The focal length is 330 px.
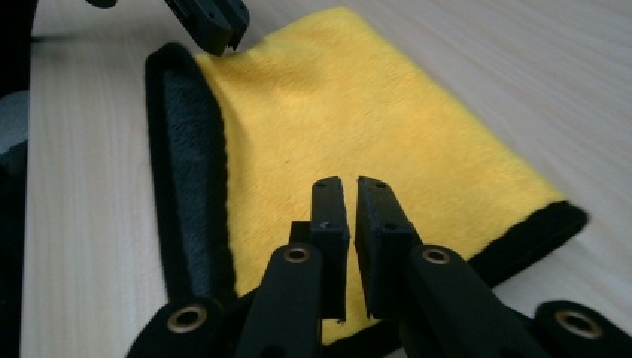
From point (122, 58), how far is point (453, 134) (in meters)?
0.27

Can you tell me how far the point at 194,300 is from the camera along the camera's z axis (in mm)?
58

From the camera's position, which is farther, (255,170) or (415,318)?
(255,170)

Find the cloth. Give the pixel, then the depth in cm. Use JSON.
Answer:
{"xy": [358, 112], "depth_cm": 19.5}

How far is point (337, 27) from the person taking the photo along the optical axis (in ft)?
0.75

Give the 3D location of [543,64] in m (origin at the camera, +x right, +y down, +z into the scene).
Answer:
(0.146, -0.073, 0.206)

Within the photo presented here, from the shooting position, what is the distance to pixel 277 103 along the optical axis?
206 millimetres

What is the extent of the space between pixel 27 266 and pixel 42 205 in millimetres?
39

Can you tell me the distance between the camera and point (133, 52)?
276 mm

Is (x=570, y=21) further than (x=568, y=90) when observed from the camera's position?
Yes

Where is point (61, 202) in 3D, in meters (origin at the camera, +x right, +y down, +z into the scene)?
(-0.149, 0.014, 0.188)

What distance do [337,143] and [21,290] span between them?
17.6 centimetres

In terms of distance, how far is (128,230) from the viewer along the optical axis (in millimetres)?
171

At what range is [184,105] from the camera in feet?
0.68

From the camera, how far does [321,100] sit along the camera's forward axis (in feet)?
0.67

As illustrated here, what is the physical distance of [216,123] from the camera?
0.634ft

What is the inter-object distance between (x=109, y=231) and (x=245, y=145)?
0.09m

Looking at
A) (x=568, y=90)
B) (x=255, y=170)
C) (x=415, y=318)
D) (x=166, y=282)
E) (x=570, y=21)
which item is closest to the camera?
(x=415, y=318)
